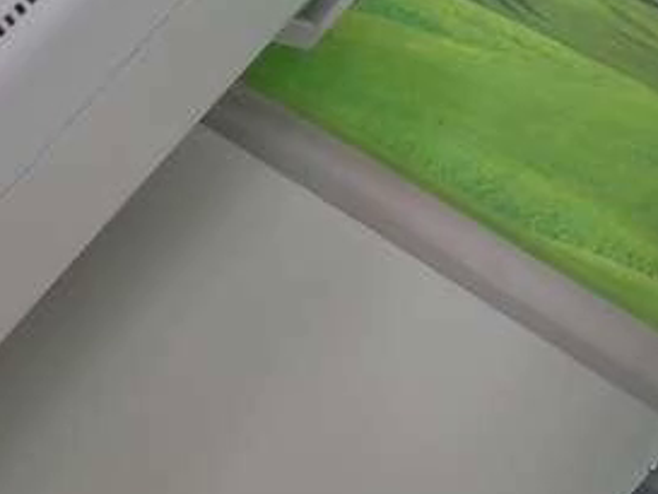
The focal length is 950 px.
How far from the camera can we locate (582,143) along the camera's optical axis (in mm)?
1272

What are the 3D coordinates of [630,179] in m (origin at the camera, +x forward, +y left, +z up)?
(1.234, -0.384, 0.083)

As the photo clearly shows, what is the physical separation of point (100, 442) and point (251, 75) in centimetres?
57.3

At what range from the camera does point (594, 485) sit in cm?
106.4

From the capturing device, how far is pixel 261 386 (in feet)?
3.922

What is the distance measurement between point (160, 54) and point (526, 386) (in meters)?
0.566

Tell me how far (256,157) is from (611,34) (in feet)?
1.675

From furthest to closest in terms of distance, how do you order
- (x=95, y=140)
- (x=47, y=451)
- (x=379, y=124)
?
1. (x=379, y=124)
2. (x=47, y=451)
3. (x=95, y=140)

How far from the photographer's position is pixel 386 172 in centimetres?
130.5

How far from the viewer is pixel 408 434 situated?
3.712 ft

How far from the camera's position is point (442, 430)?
3.697 feet

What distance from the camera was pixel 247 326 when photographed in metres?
1.238

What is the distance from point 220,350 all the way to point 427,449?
11.93 inches

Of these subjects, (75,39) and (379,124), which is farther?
(379,124)

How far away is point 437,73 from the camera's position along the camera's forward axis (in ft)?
4.470

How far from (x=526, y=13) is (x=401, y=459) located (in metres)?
0.662

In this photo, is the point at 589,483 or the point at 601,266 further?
the point at 601,266

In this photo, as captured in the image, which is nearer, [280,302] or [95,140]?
[95,140]

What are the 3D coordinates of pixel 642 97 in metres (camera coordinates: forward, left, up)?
(1.286, -0.412, 0.193)

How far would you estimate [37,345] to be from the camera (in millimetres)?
1281

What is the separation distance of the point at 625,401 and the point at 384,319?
1.018ft

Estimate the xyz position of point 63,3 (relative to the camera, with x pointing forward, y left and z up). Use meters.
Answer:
(0.887, 0.240, 0.218)

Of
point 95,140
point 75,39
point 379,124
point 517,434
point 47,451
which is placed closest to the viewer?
point 75,39
